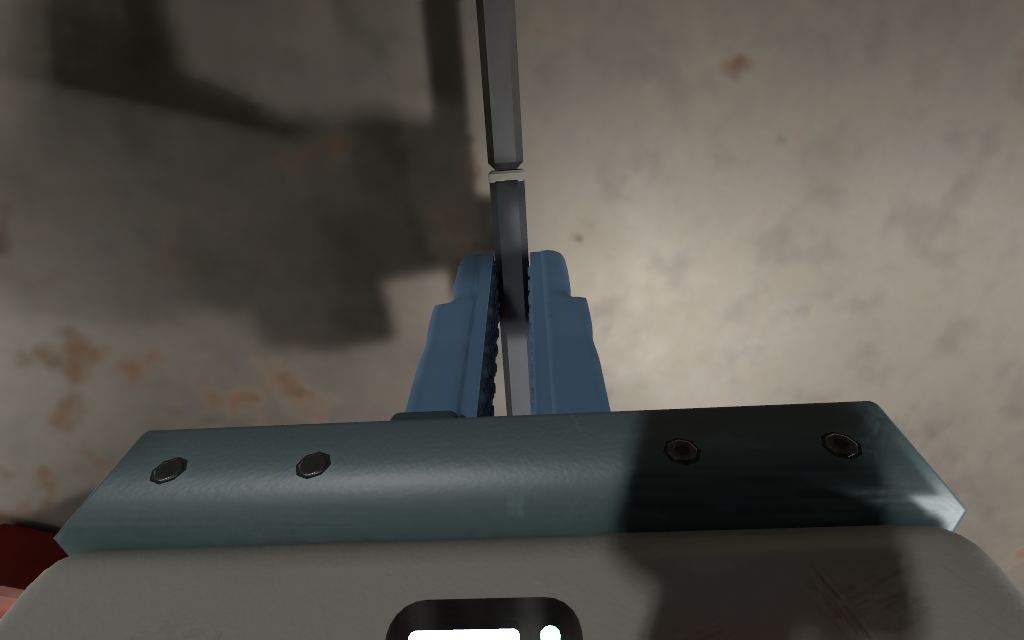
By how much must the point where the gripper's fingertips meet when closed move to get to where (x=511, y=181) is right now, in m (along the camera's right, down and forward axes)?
(-0.001, -0.027, -0.015)

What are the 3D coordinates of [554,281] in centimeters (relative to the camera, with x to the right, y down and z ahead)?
(1.1, -1.0, 14.0)

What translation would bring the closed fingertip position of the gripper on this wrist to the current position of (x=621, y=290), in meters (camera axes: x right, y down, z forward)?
(0.043, 0.001, 0.043)

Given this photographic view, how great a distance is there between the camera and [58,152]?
167mm

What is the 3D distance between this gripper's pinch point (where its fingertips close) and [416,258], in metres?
0.05

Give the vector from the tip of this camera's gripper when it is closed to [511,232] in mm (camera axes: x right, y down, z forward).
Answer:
(-1, -13, -11)

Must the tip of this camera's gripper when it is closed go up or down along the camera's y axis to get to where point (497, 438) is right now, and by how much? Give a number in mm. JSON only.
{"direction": "down", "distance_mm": 29}

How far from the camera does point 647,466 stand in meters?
0.07

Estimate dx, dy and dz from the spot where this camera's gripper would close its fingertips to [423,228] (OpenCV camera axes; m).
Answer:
(-0.033, -0.021, 0.026)

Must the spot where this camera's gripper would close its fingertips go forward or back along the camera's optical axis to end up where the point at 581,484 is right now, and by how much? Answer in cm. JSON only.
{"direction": "back", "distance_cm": 9.7}

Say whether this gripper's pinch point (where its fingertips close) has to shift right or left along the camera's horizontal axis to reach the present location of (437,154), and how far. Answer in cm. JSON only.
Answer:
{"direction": "left", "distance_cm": 2.7}

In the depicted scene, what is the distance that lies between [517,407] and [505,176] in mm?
73

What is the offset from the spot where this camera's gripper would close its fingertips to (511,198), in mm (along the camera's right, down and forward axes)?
(-1, -23, -14)

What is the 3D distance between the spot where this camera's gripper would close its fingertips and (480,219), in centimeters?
3.9

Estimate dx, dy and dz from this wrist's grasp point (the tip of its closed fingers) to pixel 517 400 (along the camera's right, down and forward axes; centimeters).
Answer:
(0.1, 3.8, 0.6)

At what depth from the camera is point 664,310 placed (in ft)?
0.69

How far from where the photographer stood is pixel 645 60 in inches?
7.14

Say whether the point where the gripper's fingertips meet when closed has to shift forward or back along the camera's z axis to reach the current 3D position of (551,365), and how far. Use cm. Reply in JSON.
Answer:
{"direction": "back", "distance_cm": 5.5}
